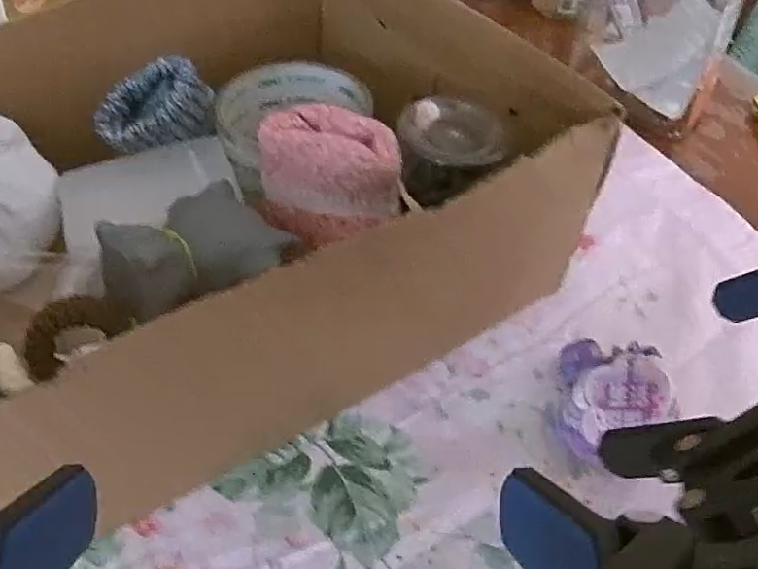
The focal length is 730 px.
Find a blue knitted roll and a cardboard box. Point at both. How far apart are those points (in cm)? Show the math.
Blue knitted roll: pixel (158, 105), depth ≈ 34.0 cm
Cardboard box: pixel (207, 386), depth ≈ 22.3 cm
Gap in the image plane ≈ 12.9 cm
Depth gap = 34.0 − 22.3 = 11.7 cm
Total distance = √(gap in the image plane² + depth gap²) = √(12.9² + 11.7²) = 17.4 cm
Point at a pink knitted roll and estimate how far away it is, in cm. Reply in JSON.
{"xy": [326, 161], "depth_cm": 29.2}
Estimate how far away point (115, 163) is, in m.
0.34
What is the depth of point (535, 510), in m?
0.12
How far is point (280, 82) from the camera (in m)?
0.39
